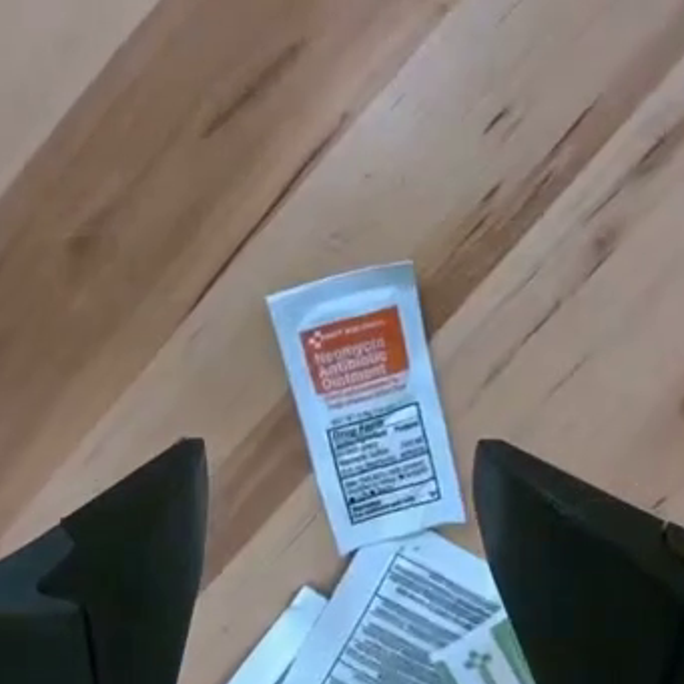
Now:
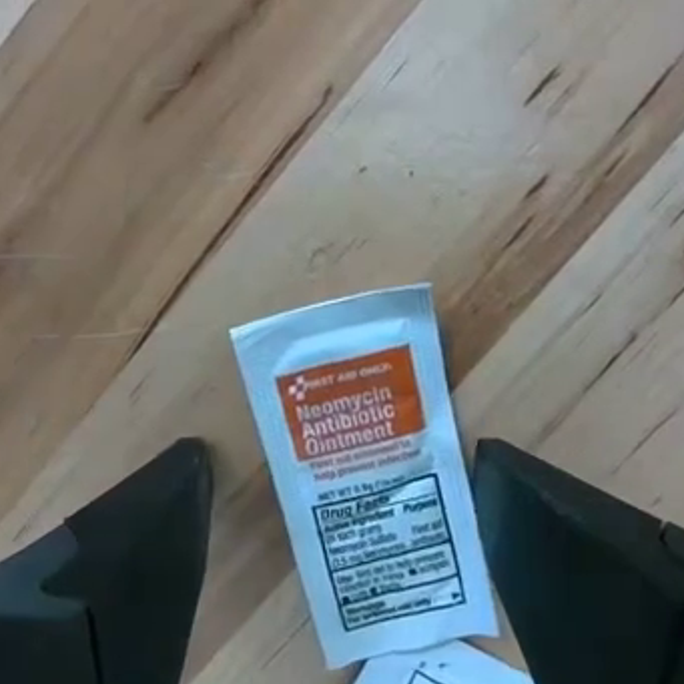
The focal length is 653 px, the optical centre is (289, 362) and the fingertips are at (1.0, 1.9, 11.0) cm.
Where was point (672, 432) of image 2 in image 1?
[585, 374]
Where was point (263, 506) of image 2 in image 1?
[296, 428]
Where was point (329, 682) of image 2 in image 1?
[332, 563]
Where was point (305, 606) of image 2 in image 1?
[320, 504]
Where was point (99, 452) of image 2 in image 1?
[162, 385]
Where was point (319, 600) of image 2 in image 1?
[332, 501]
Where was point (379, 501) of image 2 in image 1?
[376, 424]
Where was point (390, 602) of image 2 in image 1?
[384, 501]
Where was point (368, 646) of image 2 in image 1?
[368, 536]
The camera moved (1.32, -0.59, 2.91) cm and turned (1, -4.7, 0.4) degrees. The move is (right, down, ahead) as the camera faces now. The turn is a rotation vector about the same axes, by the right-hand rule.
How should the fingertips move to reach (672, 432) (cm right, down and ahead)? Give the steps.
In image 1: (585, 374)
Lens distortion: small
Without the rotation = (585, 374) rotated by (-1, 4.7, -0.4) degrees = (653, 384)
Parallax in y = 384 - 432 = -48 px
Pixels from centre = 384 - 362 = 22 px
Depth = (focal length * move down - pixels from centre * move ahead) / parallax = (653 * (-0.59) - 22 * 2.91) / (-48) = (-385.27 - 64.02) / (-48) = -449.29 / (-48) = 9.4 cm
Right of the camera = (x - centre x) * depth / focal length = (672 - 289) * 9.4 / 653 = 5.5 cm
Down from the camera = (y - centre y) * depth / focal length = (432 - 362) * 9.4 / 653 = 1.0 cm
From the fingertips = (right, down, depth) - fingertips = (5.5, 1.0, 9.4) - (1.0, 1.9, 11.0) = (4.5, -0.9, -1.6) cm
Between the fingers? maybe
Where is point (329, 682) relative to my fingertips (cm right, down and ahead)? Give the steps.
In image 1: (332, 563)
Lens distortion: small
Without the rotation = (332, 563) rotated by (-1, 4.7, -0.4) degrees = (388, 577)
Parallax in y = 577 - 682 = -105 px
Pixels from centre = 577 - 362 = 215 px
Depth = (focal length * move down - pixels from centre * move ahead) / parallax = (653 * (-0.59) - 215 * 2.91) / (-105) = (-385.27 - 625.65) / (-105) = -1010.92 / (-105) = 9.6 cm
Right of the camera = (x - centre x) * depth / focal length = (329 - 289) * 9.6 / 653 = 0.6 cm
Down from the camera = (y - centre y) * depth / focal length = (682 - 362) * 9.6 / 653 = 4.7 cm
From the fingertips = (right, down, depth) - fingertips = (0.6, 4.7, 9.6) - (1.0, 1.9, 11.0) = (-0.4, 2.8, -1.4) cm
Between the fingers? no
